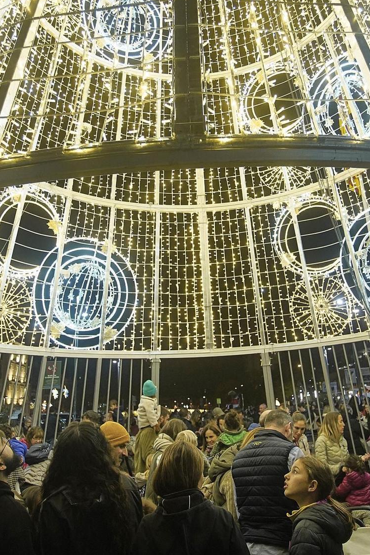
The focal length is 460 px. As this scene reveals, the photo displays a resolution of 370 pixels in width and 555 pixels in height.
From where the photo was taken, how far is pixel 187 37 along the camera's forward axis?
3908 millimetres

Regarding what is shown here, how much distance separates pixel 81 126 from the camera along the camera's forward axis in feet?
21.2

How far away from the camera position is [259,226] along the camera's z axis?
1012cm

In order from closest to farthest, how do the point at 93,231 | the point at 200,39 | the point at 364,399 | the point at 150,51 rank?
the point at 200,39, the point at 150,51, the point at 364,399, the point at 93,231

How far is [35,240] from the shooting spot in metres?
8.93

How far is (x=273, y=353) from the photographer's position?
9.47 metres

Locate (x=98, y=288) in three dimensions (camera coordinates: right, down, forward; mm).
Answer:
(-1675, 165, 9277)

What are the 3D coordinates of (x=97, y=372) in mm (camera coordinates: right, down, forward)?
(-1530, 1616, 8627)

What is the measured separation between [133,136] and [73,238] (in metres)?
2.44

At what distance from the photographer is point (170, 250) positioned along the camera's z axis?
1011 centimetres

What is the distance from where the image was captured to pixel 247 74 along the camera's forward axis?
390 inches

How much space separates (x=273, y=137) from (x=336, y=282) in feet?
19.1

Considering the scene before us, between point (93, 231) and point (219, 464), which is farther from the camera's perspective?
point (93, 231)

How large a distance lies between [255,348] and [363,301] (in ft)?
8.06

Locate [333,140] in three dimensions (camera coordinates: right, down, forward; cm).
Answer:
(119, -110, 355)

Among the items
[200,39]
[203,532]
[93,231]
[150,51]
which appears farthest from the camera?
[93,231]

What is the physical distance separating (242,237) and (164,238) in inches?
67.7

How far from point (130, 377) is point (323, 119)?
18.5ft

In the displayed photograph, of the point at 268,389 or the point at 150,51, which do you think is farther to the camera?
the point at 268,389

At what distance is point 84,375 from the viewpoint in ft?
28.6

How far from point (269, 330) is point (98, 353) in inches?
130

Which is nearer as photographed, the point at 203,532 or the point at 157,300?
the point at 203,532

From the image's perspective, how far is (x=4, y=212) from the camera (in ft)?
26.9
